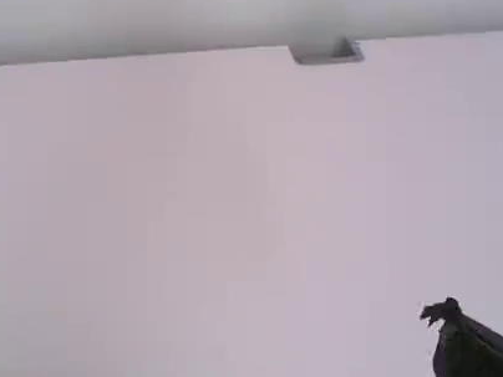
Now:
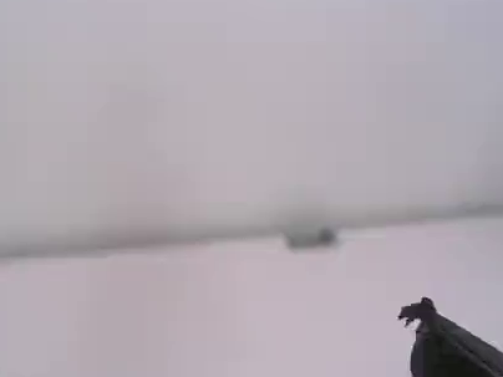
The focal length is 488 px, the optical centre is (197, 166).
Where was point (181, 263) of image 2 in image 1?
[150, 79]
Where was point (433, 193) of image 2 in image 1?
out of view
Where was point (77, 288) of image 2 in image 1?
[9, 110]
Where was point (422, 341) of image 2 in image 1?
on the gripper
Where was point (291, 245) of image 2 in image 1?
[299, 60]
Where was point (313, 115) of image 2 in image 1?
out of view
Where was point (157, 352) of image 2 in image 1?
[113, 197]
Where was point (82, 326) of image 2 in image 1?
[14, 161]
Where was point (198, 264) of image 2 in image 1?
[174, 81]
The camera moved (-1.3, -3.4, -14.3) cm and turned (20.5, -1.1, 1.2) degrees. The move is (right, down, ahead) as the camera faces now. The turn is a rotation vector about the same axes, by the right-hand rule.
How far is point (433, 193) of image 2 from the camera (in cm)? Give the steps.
In image 1: out of view, so can't triangulate
Estimated depth ≈ 65.6 cm
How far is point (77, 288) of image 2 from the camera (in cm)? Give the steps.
In image 1: (9, 110)
Lens distortion: small
With the camera's turn undone = (9, 110) rotated by (-20.5, 1.1, -1.2) degrees = (16, 291)
Parallax in x = 16 − 77 = -61 px
Pixels from centre = 16 − 197 = -181 px
Depth = (focal length × move right − pixels from centre × move ahead) ÷ parallax = (488 × (-1.3) − (-181) × (-14.3)) ÷ (-61) = (-634.4 − 2588.3) ÷ (-61) = -3222.7 ÷ (-61) = 52.8 cm
